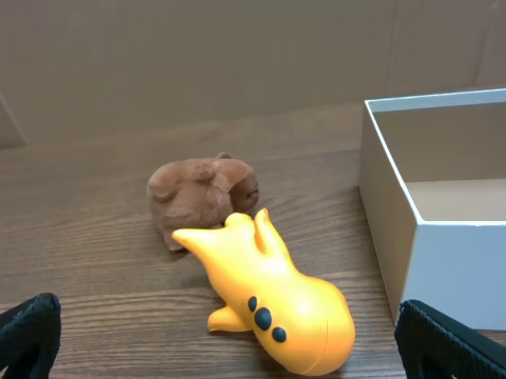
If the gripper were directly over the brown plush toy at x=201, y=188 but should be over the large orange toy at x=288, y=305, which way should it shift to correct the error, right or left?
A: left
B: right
B

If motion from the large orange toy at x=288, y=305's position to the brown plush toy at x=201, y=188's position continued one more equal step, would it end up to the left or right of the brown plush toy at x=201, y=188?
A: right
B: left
B

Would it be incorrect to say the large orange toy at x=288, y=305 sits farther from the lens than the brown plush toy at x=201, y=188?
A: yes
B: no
A

